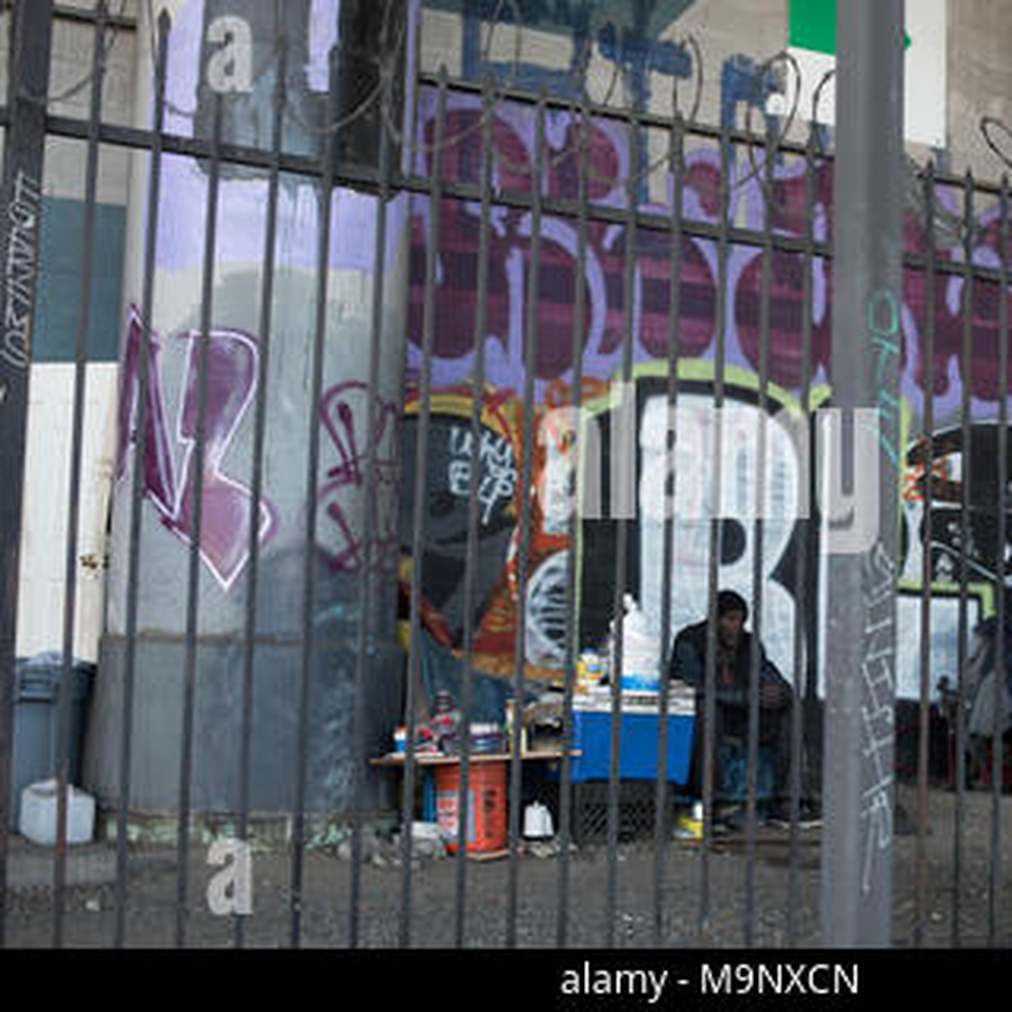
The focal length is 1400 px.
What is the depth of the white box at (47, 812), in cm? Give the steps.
Edges: (18, 812), (95, 812)
Physical span ≈ 36.2 cm
Apparent span = 95 - 18 = 77 px
Depth = focal length · physical span / apparent span = 1400 · 36.2 / 77 = 658.2 cm
